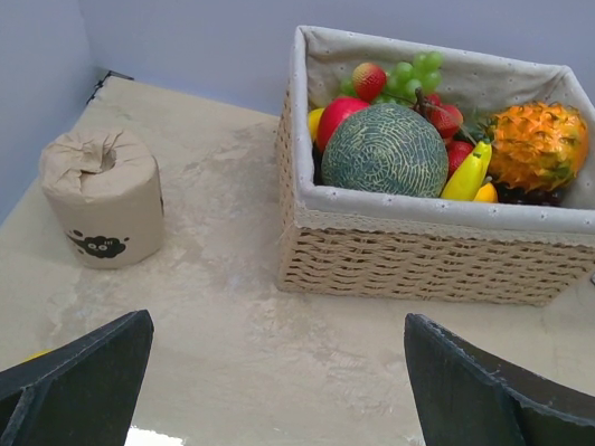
- Is the tabletop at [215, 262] or the tan roll the nearer one?
- the tan roll
